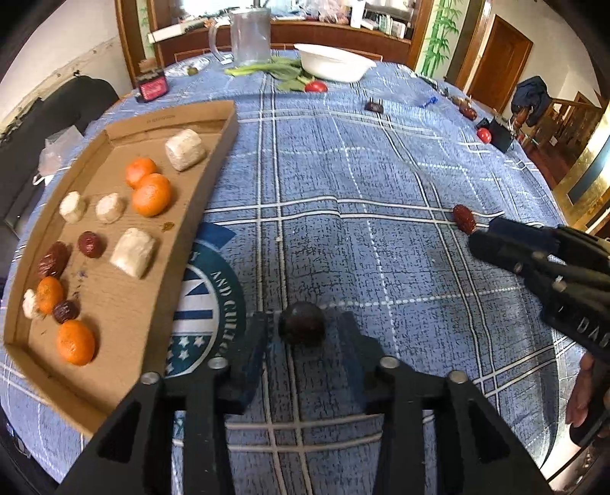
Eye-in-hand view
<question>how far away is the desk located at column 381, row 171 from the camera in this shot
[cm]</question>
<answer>Roughly 21.2 cm from the viewpoint.</answer>
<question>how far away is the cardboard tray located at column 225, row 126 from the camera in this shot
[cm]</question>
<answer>Roughly 17.9 cm from the viewpoint.</answer>
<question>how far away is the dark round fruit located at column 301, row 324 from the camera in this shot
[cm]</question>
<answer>Roughly 12.2 cm from the viewpoint.</answer>
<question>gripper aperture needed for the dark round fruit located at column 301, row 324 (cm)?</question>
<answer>2.5 cm or so.</answer>
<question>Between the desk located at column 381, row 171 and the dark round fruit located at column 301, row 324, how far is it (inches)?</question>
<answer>That's roughly 6.7 in.</answer>
